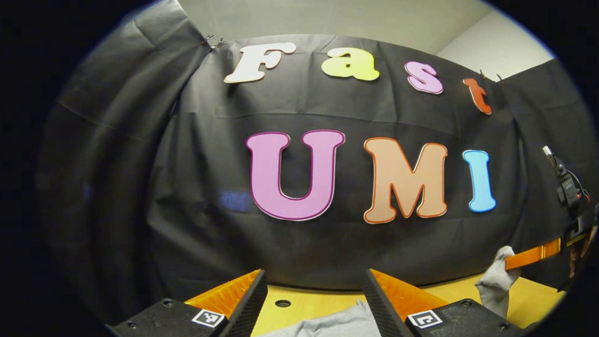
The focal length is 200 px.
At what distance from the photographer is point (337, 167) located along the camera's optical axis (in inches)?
23.07

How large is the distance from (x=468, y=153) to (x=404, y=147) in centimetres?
28.4

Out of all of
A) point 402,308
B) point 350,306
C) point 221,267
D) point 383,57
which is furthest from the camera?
point 383,57

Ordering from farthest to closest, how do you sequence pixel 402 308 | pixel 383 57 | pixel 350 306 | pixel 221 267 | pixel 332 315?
1. pixel 383 57
2. pixel 221 267
3. pixel 350 306
4. pixel 332 315
5. pixel 402 308

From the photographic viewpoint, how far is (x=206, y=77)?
70.4 cm

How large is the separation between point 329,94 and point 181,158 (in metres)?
0.603

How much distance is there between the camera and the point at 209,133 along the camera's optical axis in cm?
63.8

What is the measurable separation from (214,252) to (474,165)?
1.032 metres

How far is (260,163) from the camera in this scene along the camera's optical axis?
620 mm

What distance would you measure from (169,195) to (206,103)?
42.0cm

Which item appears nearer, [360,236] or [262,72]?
[360,236]

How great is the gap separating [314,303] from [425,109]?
0.898 m

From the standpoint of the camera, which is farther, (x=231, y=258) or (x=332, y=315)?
(x=231, y=258)

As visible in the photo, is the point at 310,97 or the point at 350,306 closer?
the point at 350,306

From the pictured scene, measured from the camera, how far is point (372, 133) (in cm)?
60.9

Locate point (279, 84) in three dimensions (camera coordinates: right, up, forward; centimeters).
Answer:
(-8.6, 38.7, 70.3)

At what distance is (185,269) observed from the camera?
516 mm

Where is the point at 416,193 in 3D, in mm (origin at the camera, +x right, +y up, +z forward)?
(377, -85, 529)

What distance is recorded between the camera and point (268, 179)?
1.988ft

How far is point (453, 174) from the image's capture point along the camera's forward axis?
0.513 meters

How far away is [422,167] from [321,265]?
49.9 cm

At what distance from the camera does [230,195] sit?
0.599 m

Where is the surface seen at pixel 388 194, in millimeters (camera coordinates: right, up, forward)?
(275, -87, 545)
